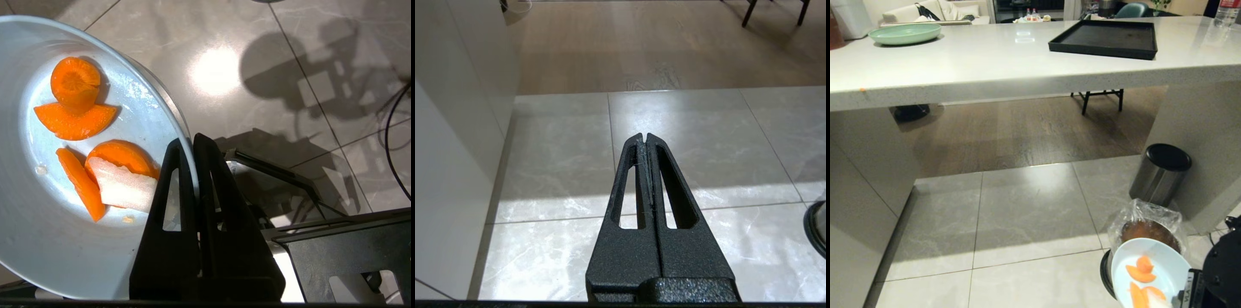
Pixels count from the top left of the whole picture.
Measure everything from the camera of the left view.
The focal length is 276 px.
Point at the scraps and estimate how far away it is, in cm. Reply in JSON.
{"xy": [78, 119], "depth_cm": 12.5}
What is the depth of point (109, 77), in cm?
11.8
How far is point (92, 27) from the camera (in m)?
0.77
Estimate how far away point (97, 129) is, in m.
0.13
